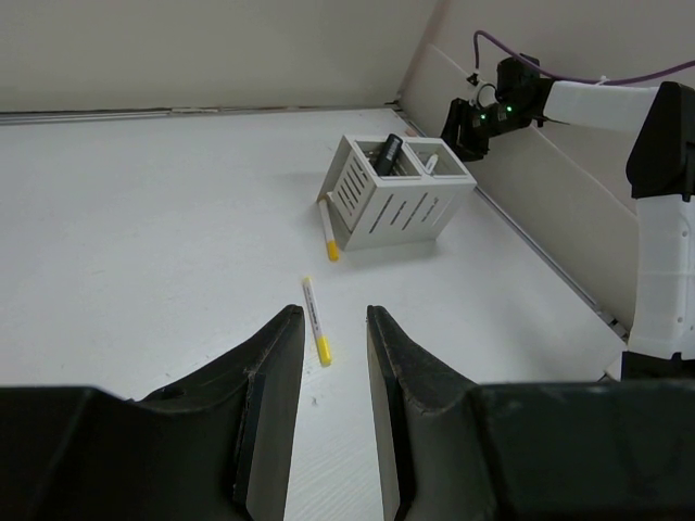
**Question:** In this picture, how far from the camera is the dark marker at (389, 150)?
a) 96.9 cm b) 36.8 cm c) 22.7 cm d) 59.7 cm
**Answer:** d

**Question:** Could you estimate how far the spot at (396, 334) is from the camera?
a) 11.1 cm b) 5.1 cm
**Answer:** a

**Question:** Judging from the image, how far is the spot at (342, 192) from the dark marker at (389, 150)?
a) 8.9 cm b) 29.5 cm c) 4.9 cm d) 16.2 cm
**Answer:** a

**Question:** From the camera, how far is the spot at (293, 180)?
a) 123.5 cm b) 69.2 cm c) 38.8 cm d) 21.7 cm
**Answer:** b

